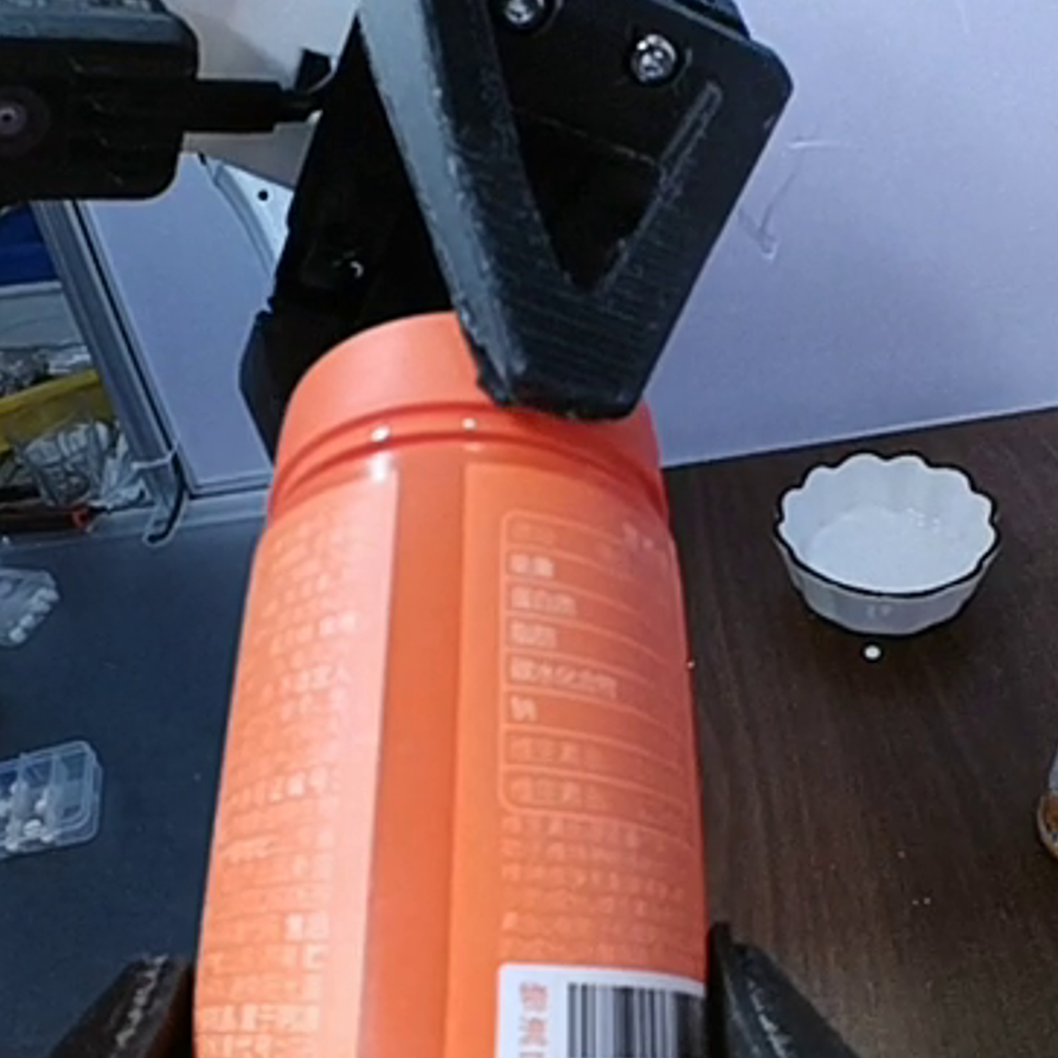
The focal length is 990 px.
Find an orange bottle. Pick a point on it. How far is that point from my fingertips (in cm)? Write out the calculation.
Where the fingertips would meet: pixel (442, 1003), depth ≈ 9.2 cm
Orange bottle: pixel (454, 940), depth ≈ 7.0 cm
Forward = object depth − fingertip depth = 7.0 − 9.2 = -2.2 cm
Right of the fingertips ≈ 0.1 cm
Down from the fingertips ≈ -1.9 cm
Straight-line distance = √(forward² + right² + down²) = √((-2.2)² + 0.1² + (-1.9)²) = 2.9 cm
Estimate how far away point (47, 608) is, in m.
0.736
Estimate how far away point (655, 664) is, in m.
0.092
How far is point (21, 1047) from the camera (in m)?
0.418
